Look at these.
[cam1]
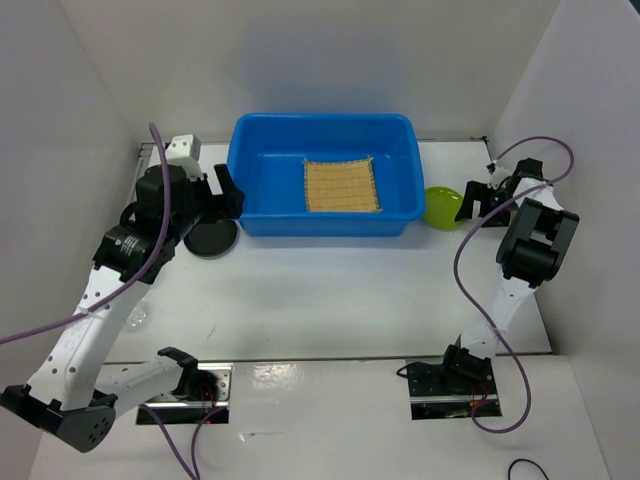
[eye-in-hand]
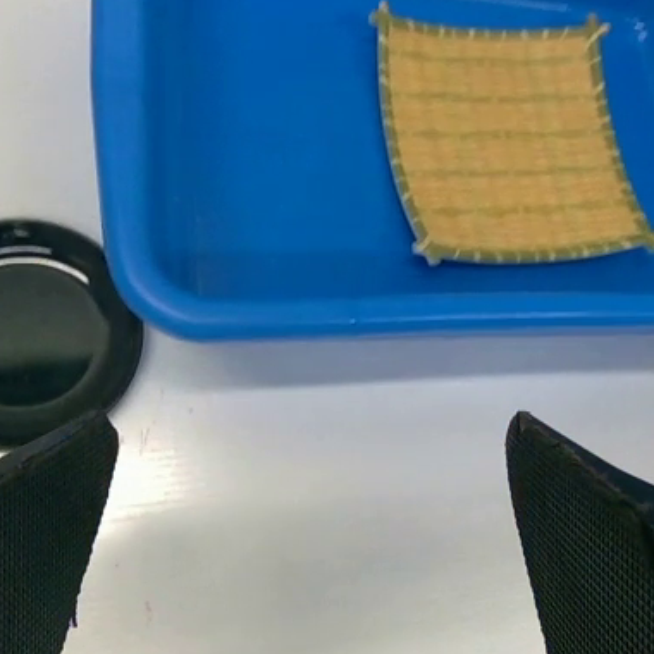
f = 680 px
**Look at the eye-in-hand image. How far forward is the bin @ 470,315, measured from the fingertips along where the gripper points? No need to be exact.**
157 mm.

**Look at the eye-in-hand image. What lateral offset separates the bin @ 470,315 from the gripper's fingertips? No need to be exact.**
77 mm to the right.

